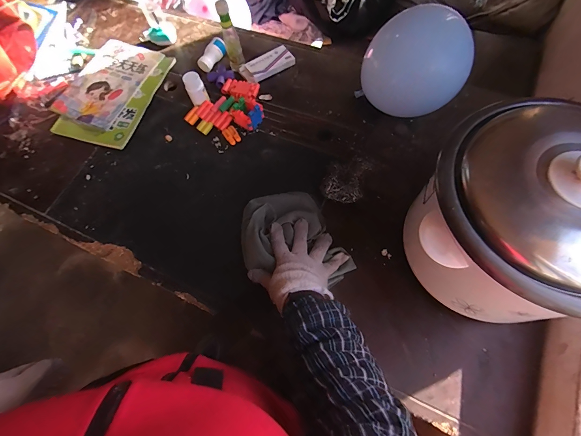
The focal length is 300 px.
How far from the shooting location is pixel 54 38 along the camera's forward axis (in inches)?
31.41

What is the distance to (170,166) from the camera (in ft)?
2.167

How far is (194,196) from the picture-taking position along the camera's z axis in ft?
2.129

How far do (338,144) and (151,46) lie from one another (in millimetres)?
584

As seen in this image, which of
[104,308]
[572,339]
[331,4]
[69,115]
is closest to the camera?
[572,339]

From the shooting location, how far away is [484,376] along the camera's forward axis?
0.467 metres

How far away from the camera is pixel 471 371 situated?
472mm

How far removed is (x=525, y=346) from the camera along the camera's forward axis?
0.481 metres

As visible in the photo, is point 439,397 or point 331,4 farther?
point 331,4

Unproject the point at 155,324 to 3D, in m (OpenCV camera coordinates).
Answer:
(-0.568, 0.448, 1.263)

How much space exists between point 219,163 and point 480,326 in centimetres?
58.0

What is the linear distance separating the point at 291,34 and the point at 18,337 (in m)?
1.581

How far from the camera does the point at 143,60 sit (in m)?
0.754

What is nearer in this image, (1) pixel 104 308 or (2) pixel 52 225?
(2) pixel 52 225

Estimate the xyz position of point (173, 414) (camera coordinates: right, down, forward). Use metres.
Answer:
(-0.084, 0.141, 0.215)

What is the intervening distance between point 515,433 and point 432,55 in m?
0.620

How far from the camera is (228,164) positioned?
0.659 meters

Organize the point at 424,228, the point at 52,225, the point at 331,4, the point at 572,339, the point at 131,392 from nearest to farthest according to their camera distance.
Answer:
the point at 131,392, the point at 424,228, the point at 572,339, the point at 52,225, the point at 331,4

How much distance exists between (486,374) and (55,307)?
4.936 feet

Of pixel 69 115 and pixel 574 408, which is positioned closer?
pixel 574 408

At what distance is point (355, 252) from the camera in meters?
0.561

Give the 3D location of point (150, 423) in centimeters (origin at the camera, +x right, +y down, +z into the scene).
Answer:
(-9.6, 14.0, 20.5)

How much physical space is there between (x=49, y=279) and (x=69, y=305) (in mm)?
148
